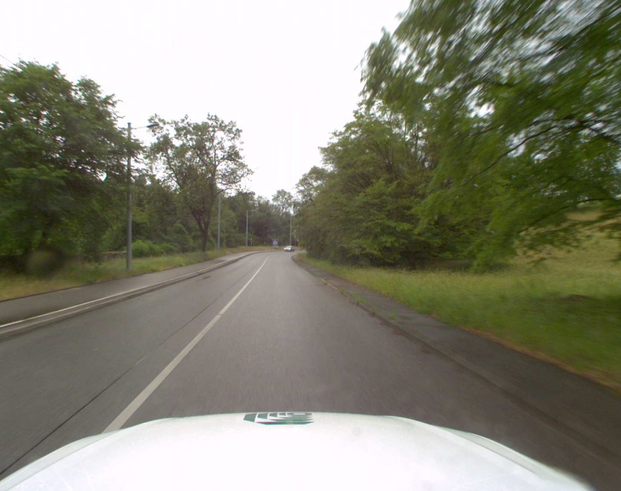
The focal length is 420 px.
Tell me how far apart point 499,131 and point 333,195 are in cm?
1956

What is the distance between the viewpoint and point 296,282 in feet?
72.1

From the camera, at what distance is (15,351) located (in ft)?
20.7

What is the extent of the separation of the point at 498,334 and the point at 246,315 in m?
5.61

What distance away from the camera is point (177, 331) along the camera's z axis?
314 inches

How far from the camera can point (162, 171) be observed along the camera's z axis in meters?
46.5

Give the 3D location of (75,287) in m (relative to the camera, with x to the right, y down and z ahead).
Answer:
(-9.28, 1.63, 15.57)

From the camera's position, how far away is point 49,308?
10.6 m

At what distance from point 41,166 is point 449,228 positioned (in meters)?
23.8

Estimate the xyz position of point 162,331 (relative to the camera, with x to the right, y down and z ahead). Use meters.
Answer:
(-2.98, 1.71, 8.07)

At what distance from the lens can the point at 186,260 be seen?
3765 centimetres

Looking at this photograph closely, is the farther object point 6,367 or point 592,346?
point 592,346

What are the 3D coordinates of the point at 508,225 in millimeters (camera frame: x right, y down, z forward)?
(5112, -508, 11493)

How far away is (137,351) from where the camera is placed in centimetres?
625

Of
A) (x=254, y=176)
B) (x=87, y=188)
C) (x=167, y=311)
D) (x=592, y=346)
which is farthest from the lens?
(x=254, y=176)

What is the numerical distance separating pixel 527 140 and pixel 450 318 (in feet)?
17.7

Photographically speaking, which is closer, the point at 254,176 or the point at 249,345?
the point at 249,345

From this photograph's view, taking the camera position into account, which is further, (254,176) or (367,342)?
(254,176)

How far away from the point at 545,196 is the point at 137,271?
2024cm

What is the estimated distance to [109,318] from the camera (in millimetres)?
9564

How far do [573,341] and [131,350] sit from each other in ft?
21.4

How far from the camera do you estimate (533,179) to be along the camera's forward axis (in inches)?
440

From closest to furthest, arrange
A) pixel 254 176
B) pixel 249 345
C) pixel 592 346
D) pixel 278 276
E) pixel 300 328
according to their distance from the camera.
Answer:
pixel 592 346 < pixel 249 345 < pixel 300 328 < pixel 278 276 < pixel 254 176
